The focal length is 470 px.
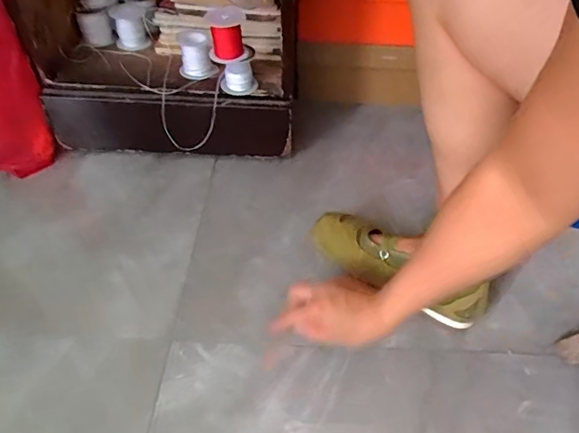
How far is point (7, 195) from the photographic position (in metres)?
0.730

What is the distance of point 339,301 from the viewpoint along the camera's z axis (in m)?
0.491

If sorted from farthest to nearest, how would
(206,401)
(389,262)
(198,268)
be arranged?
(198,268)
(389,262)
(206,401)

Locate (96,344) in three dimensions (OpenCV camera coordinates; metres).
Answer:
(-0.235, 0.157, 0.590)

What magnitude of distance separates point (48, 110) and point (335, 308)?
0.557 m

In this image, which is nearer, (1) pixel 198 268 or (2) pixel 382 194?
(1) pixel 198 268

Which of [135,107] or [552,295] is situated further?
[135,107]

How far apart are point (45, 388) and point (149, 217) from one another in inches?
10.55

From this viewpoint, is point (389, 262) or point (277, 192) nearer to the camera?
point (389, 262)

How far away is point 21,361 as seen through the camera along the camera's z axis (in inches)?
22.83

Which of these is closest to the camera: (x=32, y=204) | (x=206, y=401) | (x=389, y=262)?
(x=206, y=401)

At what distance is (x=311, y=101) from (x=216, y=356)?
1.666 ft

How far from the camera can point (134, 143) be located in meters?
0.794

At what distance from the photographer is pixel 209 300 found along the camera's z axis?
0.628 metres

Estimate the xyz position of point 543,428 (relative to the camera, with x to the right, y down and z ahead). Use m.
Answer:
(0.285, 0.238, 0.509)

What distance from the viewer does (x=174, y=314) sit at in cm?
61.3

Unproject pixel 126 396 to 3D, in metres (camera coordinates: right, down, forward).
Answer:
(-0.186, 0.206, 0.548)

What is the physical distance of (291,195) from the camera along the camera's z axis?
2.530 ft

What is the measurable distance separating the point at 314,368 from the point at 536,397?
264mm

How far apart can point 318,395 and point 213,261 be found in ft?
0.786

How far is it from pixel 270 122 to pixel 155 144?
194mm

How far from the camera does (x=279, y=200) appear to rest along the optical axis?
76.2 centimetres

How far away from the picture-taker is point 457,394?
1.759ft
